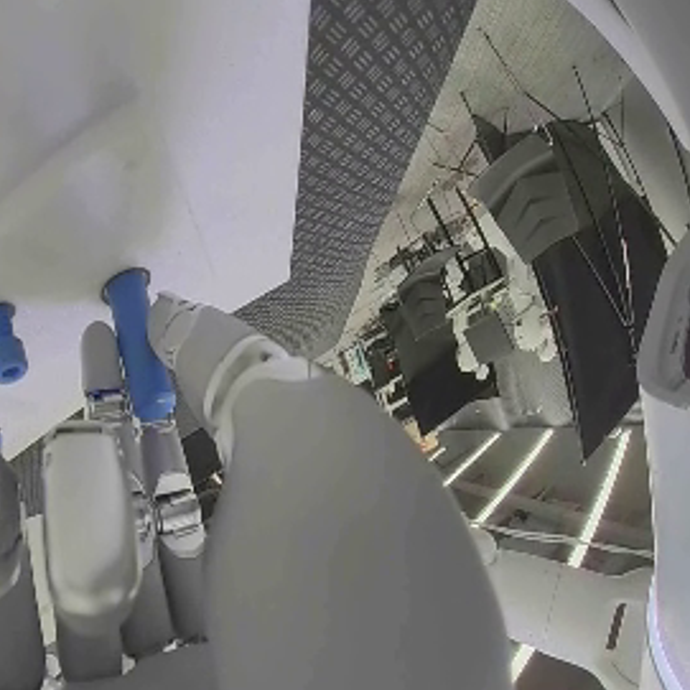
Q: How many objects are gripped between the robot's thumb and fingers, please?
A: There is one object gripped there.
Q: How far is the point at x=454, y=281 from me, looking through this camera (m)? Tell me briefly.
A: Seen from the camera, the point at x=454, y=281 lies at a depth of 2.92m.
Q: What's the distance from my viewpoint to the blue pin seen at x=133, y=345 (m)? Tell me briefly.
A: The camera is separated from the blue pin seen at x=133, y=345 by 0.11m.
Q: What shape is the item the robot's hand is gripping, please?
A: A long, narrow cylinder.
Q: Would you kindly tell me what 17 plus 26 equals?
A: 17 plus 26 equals 43.
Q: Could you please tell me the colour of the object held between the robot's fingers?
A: The object between the robot's fingers is blue.
